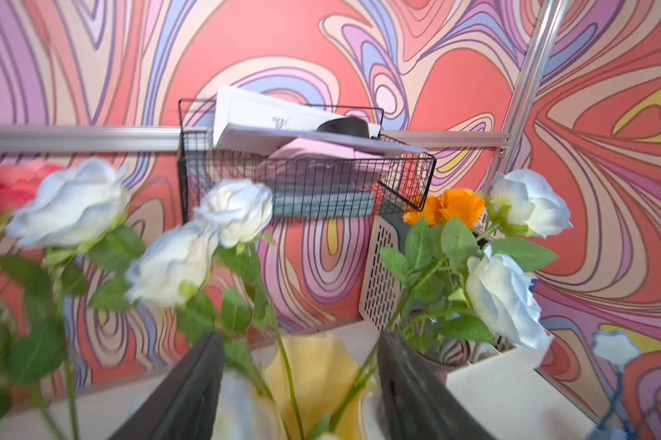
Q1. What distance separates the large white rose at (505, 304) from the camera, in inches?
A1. 9.7in

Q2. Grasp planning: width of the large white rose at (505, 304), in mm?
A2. 53mm

